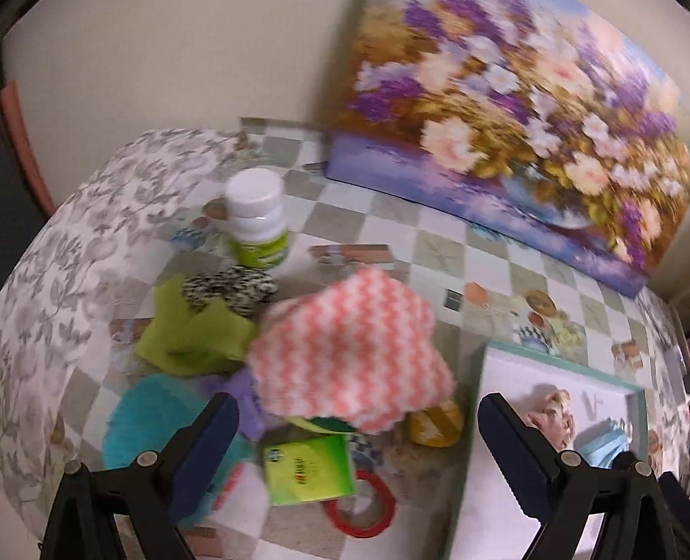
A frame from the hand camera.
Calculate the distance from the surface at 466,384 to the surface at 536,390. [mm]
86
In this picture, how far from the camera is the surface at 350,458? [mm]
182
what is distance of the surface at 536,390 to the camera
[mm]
252
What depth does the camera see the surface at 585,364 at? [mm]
278
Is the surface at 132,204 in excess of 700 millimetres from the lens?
nope
